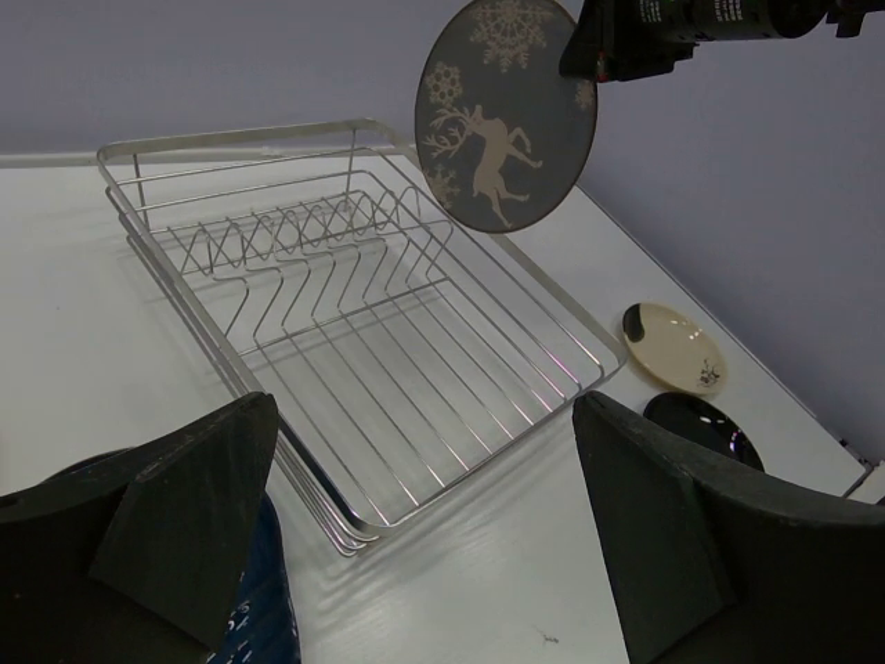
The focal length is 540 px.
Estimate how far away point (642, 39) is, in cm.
36.1
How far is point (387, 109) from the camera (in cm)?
78.2
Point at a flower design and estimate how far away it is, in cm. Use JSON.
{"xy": [508, 24], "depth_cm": 45.7}
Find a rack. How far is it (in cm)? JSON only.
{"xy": [412, 346], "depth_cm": 56.4}
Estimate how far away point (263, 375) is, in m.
0.48
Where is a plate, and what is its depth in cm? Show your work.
Position in the image: (665, 339)
Edges: (628, 308), (719, 389)
Size in pixels = sqrt((719 - 628)**2 + (389 - 308)**2) = 122 px
True size ~ 15.3 cm
Depth = focal length * true size / size in pixels = 540 * 15.3 / 122 = 67.7 cm
